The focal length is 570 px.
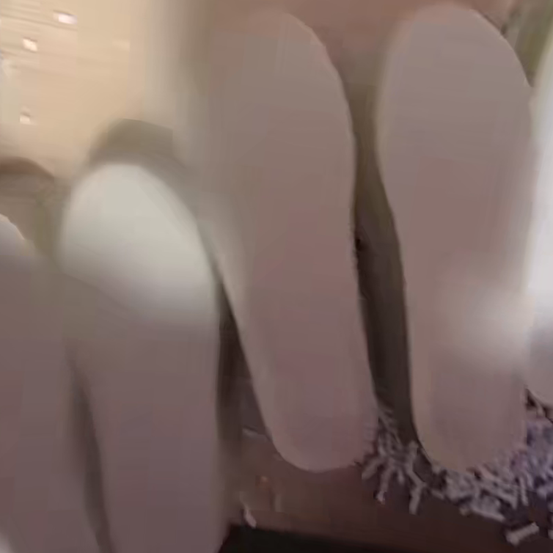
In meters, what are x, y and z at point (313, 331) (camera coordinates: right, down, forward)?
(0.023, 0.033, 0.351)

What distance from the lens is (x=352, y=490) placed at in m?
0.41

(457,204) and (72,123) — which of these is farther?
(72,123)

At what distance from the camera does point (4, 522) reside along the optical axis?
351 mm

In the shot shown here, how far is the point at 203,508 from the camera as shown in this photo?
0.34m

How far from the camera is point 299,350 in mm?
352

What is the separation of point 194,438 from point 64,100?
0.778 ft

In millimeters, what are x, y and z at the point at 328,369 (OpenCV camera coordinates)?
(32, 56, 349)

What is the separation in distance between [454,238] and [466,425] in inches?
4.29

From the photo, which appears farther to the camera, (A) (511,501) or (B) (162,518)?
(A) (511,501)

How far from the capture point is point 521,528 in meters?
0.42

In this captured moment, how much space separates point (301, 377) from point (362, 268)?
78 millimetres

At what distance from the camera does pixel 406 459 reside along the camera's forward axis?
0.41 meters

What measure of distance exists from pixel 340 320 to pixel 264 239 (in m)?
0.07

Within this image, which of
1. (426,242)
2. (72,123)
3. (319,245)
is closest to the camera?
(426,242)

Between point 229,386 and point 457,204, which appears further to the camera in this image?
point 229,386

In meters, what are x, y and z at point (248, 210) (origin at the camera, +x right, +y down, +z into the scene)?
(-0.017, -0.040, 0.346)

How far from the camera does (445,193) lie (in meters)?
0.32

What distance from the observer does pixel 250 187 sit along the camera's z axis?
0.34 meters

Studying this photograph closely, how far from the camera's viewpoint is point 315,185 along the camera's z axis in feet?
1.13

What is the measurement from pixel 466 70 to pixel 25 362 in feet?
0.99

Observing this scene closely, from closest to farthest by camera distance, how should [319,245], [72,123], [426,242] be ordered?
[426,242]
[319,245]
[72,123]

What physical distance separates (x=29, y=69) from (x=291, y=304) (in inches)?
9.04
